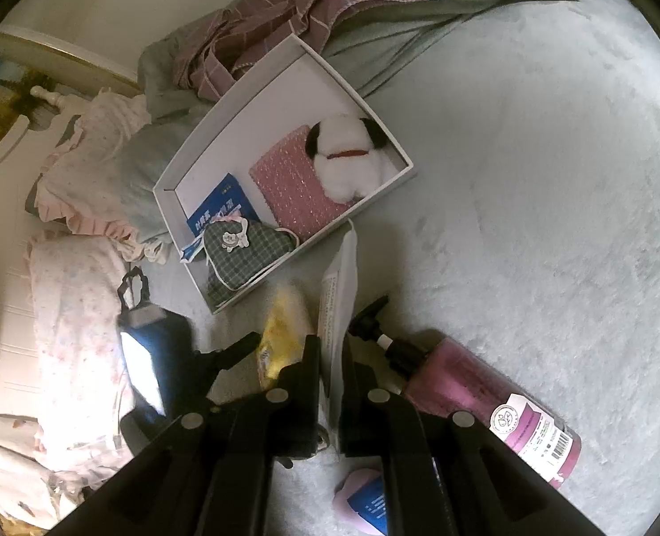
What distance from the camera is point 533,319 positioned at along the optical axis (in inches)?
5.81

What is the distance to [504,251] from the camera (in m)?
0.169

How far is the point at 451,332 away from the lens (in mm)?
180

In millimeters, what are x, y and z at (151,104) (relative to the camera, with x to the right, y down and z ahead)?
(-460, -430, 500)

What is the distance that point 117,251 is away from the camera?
56.8cm

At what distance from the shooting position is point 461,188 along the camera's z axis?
0.642 feet

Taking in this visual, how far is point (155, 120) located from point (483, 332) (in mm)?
732

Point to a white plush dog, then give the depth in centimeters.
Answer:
(349, 158), 20.8 centimeters

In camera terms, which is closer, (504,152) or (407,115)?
(504,152)

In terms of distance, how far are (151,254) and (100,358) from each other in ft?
0.897

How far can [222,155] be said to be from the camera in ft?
0.964

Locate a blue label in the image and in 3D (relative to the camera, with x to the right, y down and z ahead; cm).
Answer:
(362, 501), at (2.8, 18.6, 15.7)

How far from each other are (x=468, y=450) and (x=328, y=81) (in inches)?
11.90

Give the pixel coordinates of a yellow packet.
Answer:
[284, 336]

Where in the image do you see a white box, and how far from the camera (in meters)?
(166, 189), 0.322 meters

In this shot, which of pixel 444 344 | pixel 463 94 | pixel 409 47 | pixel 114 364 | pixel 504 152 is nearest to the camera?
pixel 444 344

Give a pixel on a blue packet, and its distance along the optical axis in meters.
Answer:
(220, 208), 0.302 meters

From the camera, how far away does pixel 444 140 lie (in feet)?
0.690

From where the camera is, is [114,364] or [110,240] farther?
[110,240]

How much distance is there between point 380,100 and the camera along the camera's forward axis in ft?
0.848

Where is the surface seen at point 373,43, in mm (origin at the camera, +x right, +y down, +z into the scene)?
(49, -247, 222)

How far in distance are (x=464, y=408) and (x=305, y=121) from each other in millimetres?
280

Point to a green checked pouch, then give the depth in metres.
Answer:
[247,252], 0.250 metres
